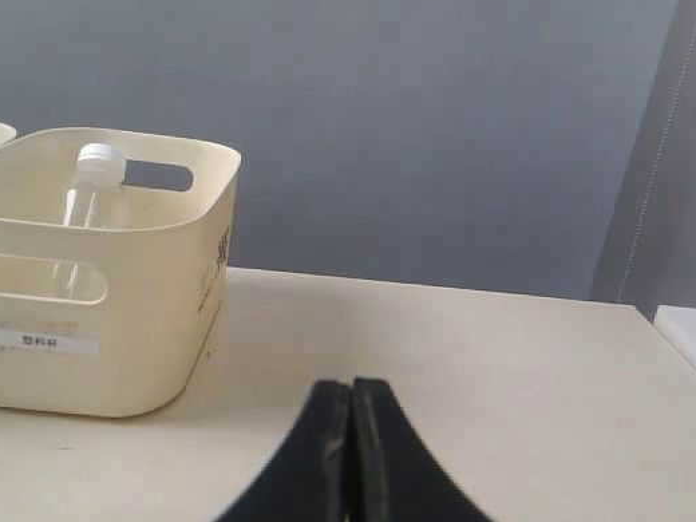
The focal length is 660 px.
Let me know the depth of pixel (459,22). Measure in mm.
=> 869 mm
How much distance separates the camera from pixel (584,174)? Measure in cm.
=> 95.6 cm
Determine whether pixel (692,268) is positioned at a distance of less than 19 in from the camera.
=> no
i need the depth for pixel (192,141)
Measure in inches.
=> 24.3 in
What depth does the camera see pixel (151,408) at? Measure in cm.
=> 46.7 cm
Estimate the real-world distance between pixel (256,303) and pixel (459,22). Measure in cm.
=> 48.6 cm
